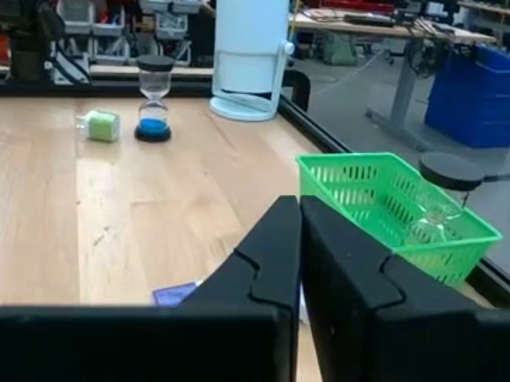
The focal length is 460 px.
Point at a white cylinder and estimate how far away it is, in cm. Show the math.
Pixel: (252, 4)
Opposite edges: (215, 37), (283, 39)
Size in the image = sqrt((283 - 215)^2 + (39 - 37)^2) = 68 px
Physical size: about 9.9 cm
Depth = focal length * physical size / size in the image = 460 * 9.9 / 68 = 67.0 cm
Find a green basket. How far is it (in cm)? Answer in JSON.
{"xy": [367, 183], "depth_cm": 46.1}
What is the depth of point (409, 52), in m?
2.793
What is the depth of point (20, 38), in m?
0.628
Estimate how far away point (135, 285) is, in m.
0.328
